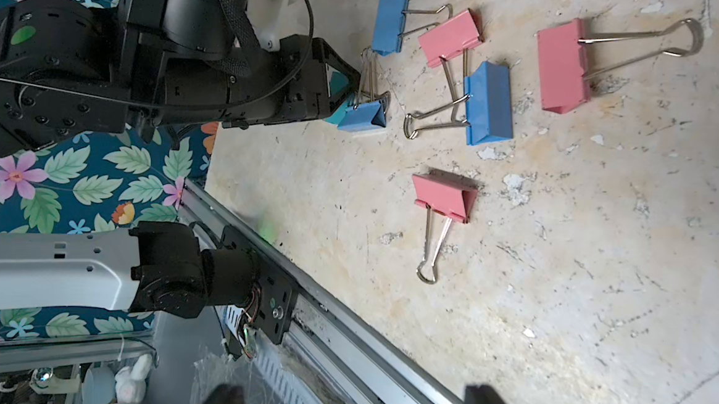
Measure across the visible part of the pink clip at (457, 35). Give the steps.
Physical span ~ 4.4 cm
Opposite edges: (426, 53), (475, 25)
Span in the image = sqrt((475 - 426)**2 + (53 - 25)**2) = 56 px
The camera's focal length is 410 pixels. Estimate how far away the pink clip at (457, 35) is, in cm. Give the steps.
Distance from the camera = focal length * physical span / span in the image = 410 * 4.4 / 56 = 32.2 cm
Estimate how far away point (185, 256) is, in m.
0.45
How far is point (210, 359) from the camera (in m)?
0.59
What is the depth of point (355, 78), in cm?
41.3
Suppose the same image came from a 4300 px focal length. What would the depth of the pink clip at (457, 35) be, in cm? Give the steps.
Distance from the camera = focal length * physical span / span in the image = 4300 * 4.4 / 56 = 337.9 cm
